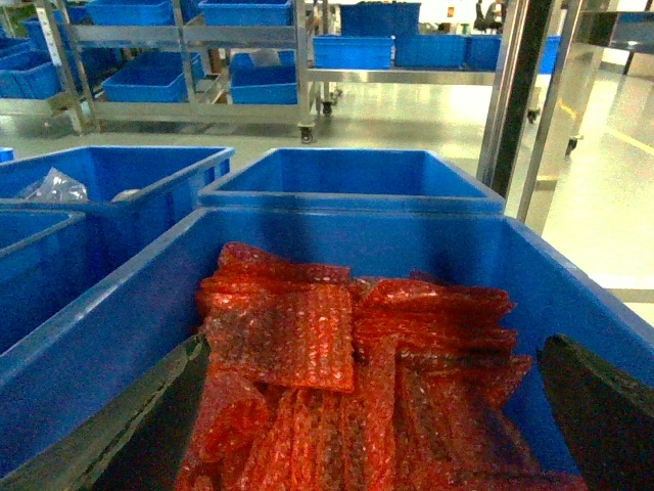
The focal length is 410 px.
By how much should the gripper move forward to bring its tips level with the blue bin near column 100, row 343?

I'd say 116 millimetres.

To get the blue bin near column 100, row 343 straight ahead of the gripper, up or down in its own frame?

It's down.

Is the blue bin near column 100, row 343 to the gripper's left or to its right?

From what I can see, left.

